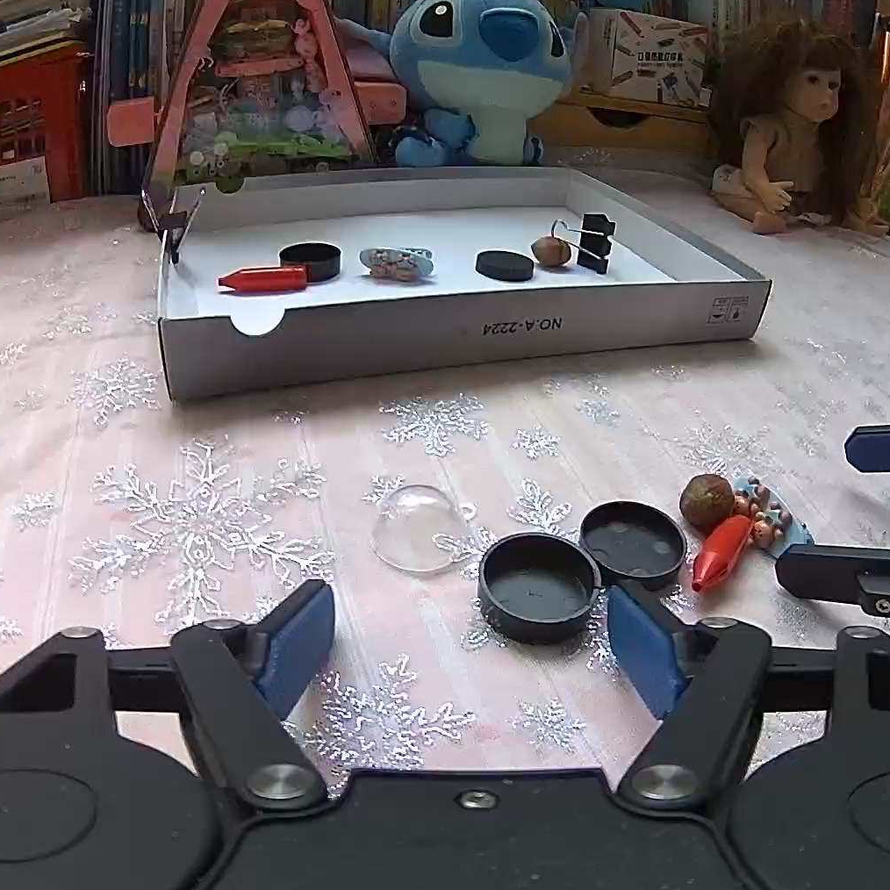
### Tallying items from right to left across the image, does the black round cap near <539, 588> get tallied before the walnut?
no

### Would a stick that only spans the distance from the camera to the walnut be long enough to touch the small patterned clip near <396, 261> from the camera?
no

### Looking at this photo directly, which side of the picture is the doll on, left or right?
right

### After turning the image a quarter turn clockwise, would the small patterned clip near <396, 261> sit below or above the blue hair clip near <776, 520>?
above

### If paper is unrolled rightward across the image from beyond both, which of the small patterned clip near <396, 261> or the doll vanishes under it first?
the small patterned clip

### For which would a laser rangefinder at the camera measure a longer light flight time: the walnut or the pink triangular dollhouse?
the pink triangular dollhouse

